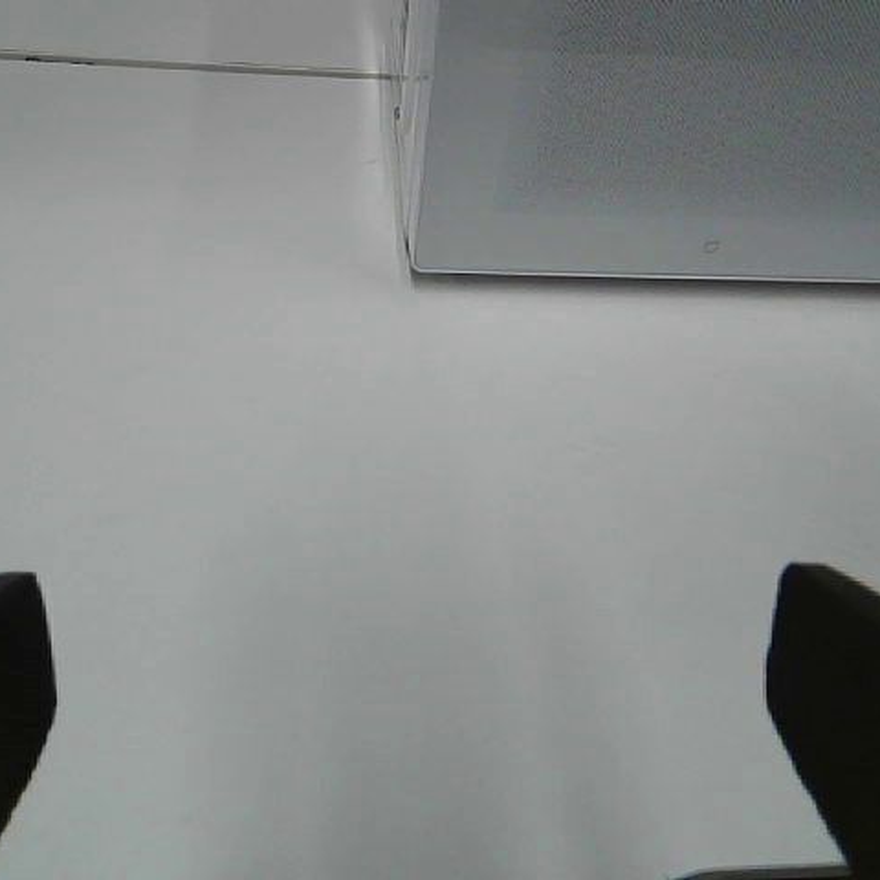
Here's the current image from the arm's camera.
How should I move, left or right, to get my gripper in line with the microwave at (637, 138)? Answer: right
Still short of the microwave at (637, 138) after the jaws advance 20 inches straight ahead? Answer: no
